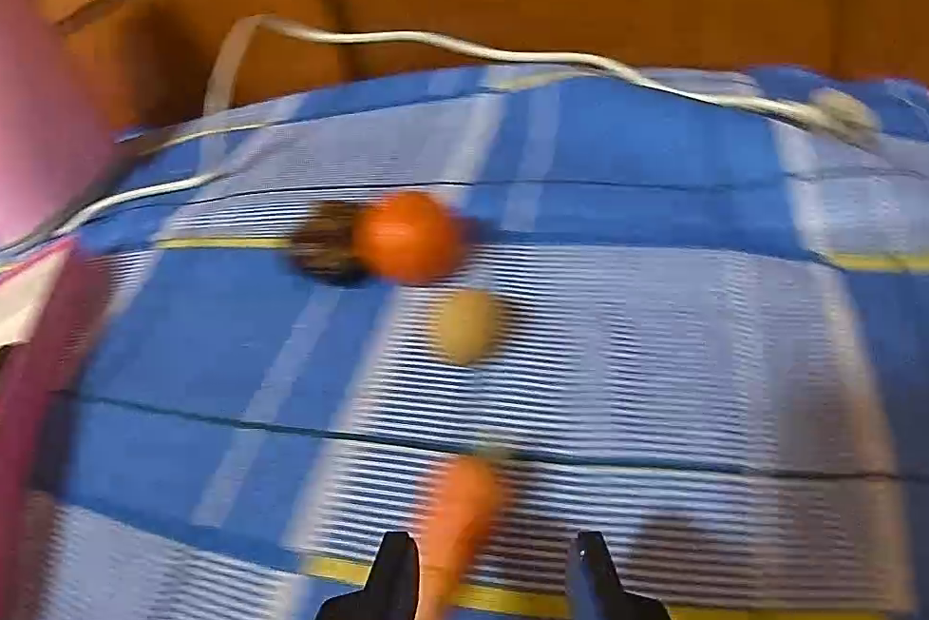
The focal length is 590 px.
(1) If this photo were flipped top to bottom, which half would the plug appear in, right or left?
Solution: right
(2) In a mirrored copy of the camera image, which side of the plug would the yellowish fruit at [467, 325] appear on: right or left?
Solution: right
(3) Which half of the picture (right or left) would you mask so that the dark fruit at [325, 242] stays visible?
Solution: right
